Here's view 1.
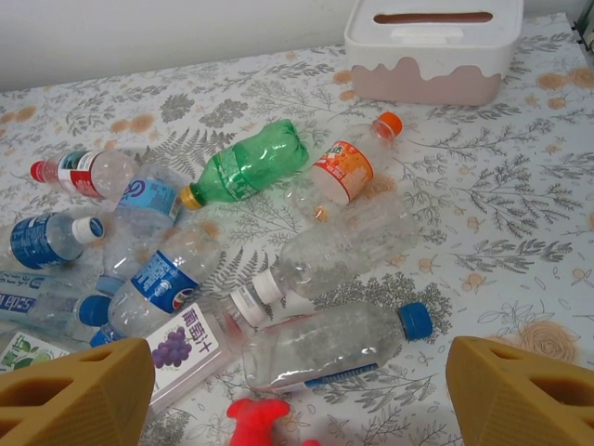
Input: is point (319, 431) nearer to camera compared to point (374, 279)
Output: Yes
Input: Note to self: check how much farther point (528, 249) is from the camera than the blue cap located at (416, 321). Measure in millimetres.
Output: 50
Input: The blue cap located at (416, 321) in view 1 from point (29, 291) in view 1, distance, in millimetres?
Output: 390
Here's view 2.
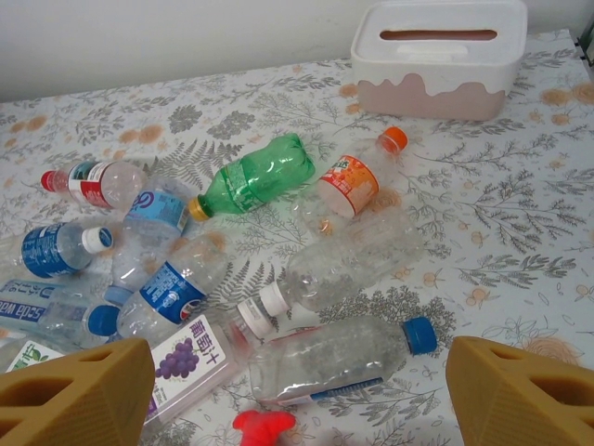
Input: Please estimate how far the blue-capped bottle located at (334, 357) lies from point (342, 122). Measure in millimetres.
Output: 323
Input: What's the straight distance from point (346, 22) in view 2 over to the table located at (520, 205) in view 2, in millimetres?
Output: 392
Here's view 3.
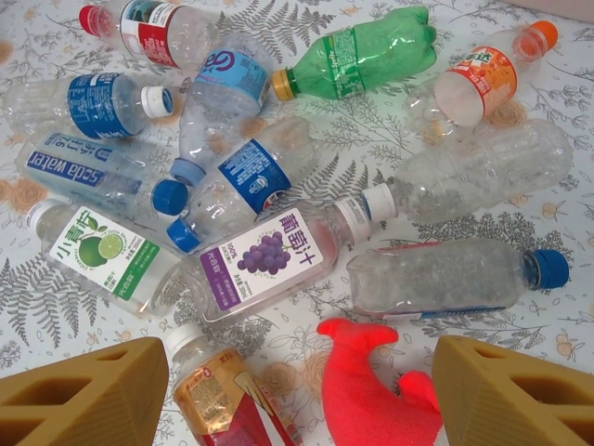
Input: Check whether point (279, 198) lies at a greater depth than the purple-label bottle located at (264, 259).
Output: Yes
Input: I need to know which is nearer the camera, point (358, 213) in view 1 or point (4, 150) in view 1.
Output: point (358, 213) in view 1
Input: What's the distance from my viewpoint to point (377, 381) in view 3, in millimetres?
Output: 273
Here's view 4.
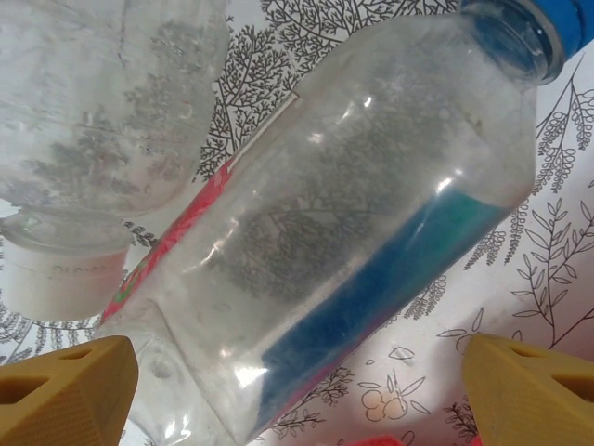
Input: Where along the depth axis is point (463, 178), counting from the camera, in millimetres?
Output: 89
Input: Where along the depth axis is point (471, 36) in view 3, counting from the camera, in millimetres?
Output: 396
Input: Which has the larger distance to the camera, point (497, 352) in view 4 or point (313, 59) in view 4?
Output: point (313, 59) in view 4
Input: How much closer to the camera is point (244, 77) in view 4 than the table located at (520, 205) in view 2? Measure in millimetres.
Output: 267
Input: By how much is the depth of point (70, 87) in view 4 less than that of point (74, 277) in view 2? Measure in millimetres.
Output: 339
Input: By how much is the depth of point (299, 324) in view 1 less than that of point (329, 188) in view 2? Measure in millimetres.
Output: 77
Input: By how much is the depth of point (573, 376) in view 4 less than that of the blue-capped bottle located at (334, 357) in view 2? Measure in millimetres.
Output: 239
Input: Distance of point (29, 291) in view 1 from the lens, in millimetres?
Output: 382
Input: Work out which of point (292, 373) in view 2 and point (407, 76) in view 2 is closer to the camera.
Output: point (292, 373) in view 2
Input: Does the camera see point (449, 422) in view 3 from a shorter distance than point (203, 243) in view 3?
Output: Yes
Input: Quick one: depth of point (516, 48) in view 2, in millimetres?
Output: 389
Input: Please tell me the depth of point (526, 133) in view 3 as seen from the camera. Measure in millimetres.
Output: 284
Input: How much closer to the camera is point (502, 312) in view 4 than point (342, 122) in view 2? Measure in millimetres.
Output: 376
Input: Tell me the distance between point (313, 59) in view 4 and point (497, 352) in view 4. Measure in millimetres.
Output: 100
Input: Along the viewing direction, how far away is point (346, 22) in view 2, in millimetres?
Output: 582
